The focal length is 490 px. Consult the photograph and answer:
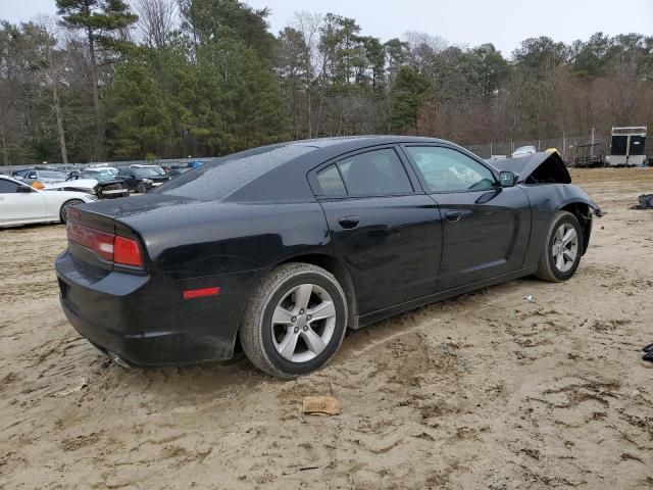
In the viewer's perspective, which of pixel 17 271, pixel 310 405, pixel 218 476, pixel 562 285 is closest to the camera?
pixel 218 476

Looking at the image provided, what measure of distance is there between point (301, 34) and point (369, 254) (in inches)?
2394

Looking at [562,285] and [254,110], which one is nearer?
[562,285]

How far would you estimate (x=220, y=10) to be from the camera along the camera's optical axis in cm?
5612

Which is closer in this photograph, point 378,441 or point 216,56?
point 378,441

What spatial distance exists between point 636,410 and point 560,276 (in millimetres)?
2391

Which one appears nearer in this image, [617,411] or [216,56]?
[617,411]

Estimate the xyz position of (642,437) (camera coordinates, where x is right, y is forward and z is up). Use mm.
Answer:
(1513, 2357, -922)

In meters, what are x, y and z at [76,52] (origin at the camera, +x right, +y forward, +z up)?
(-23.96, 47.06, 18.40)

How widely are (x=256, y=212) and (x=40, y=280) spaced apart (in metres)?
4.57

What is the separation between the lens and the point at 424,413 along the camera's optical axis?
2.62 m

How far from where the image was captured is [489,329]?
374 centimetres

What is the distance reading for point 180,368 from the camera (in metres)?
3.19

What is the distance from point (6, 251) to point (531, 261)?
26.9 feet

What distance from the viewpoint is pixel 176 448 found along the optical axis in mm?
2396

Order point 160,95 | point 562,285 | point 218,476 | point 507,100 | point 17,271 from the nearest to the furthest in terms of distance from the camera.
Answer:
point 218,476
point 562,285
point 17,271
point 160,95
point 507,100

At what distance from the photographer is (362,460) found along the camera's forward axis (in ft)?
7.43

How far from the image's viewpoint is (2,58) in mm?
45062

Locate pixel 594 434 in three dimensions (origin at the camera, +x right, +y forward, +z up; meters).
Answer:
(1.31, 2.40, -0.92)

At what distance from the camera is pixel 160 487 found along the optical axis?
2.13 m

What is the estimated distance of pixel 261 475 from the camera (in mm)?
2193

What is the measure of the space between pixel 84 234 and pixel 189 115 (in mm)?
44902

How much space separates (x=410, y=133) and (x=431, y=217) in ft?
181
